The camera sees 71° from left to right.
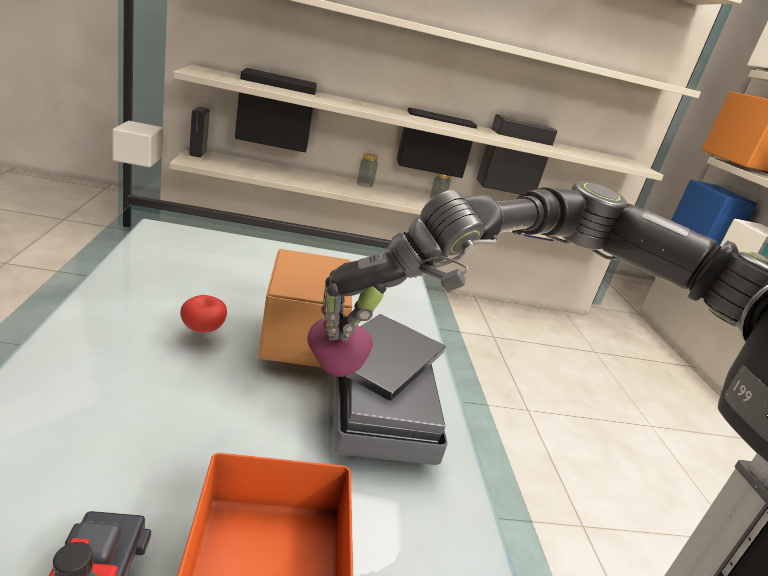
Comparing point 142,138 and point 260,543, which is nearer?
point 260,543

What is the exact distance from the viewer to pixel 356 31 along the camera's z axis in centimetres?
258.6

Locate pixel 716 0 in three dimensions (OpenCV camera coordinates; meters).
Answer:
(1.480, -1.279, 2.407)

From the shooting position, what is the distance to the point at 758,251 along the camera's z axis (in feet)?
8.339

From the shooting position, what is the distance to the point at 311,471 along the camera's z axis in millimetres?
717

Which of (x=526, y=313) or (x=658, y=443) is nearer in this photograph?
(x=658, y=443)

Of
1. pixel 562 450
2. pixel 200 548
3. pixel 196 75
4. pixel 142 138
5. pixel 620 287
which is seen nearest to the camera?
pixel 200 548

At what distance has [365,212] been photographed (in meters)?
3.000

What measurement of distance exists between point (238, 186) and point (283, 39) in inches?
30.37

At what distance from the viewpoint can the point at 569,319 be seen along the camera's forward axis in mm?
3302

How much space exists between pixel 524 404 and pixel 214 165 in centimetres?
181.9

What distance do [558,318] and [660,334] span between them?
69.4 cm

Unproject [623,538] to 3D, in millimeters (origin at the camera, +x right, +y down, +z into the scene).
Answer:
(804, 841, 1815)

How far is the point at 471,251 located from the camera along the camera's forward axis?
124.19 inches

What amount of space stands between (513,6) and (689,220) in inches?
59.66

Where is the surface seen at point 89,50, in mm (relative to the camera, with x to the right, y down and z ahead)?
(-1792, -1445, 3291)

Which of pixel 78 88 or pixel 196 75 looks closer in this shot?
pixel 196 75

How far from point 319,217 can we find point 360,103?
0.664m

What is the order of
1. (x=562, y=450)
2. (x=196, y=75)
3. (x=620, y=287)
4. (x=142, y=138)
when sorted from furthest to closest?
(x=620, y=287) > (x=142, y=138) > (x=196, y=75) > (x=562, y=450)

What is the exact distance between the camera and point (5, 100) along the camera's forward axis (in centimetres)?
338.3

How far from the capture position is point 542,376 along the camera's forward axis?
2636 millimetres

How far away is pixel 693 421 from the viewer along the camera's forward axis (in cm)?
256.5

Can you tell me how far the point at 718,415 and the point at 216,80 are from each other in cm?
284.0
